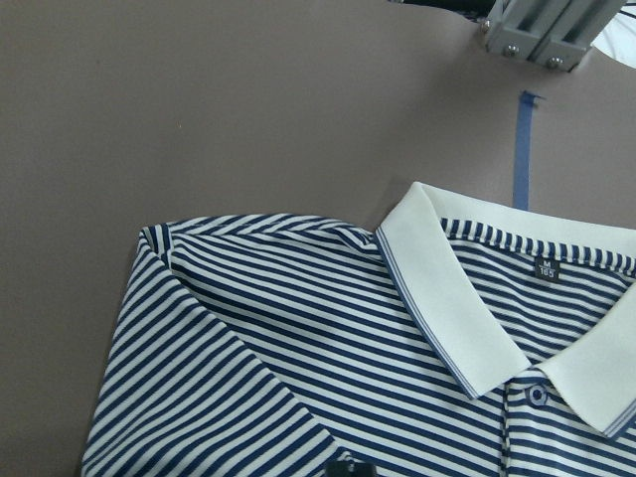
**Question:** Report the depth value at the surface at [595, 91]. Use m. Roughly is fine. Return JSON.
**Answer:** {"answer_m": 0.31}

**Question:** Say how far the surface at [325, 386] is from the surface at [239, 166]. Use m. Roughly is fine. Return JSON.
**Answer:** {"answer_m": 0.13}

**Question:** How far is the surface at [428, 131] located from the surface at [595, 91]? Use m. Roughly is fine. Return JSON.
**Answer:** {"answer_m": 0.13}

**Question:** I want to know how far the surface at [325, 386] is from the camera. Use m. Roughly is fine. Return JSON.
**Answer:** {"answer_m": 0.21}

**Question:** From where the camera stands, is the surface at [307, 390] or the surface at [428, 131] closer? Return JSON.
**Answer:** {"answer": "surface at [307, 390]"}

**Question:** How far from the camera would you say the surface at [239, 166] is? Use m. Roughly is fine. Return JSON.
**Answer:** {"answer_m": 0.26}

